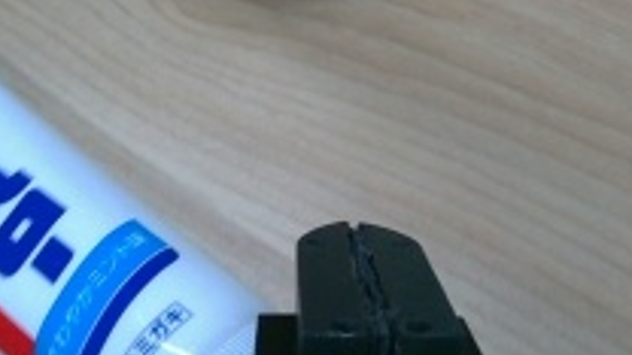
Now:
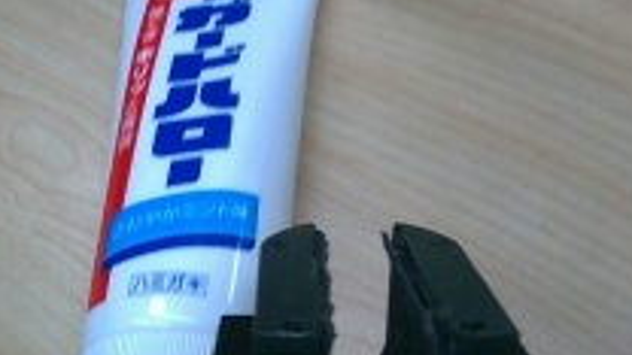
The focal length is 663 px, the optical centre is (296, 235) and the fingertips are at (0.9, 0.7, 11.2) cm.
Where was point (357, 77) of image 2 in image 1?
[265, 145]
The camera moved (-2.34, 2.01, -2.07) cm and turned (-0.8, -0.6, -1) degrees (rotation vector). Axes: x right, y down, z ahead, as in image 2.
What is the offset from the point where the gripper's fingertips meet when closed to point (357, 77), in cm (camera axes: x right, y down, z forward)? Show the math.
Same point in image 1: (265, 145)
Lens distortion: small
With the camera's turn undone = (265, 145) rotated by (0.8, 0.6, 1) degrees = (274, 135)
Shift in x = 274 - 357 = -83 px
Pixels from centre = 274 - 296 = -22 px
Depth = (focal length × move right - pixels from centre × move ahead) / shift = (663 × (-2.34) - (-22) × (-2.07)) / (-83) = (-1551.42 - 45.54) / (-83) = -1596.96 / (-83) = 19.2 cm
Right of the camera = (x - centre x) × depth / focal length = (357 - 296) × 19.2 / 663 = 1.8 cm
Down from the camera = (y - centre y) × depth / focal length = (77 - 235) × 19.2 / 663 = -4.6 cm
Offset = (right, down, depth) - fingertips = (1.8, -4.6, 19.2) - (0.9, 0.7, 11.2) = (0.9, -5.3, 8.0) cm
Is that point where the fingertips would close? no
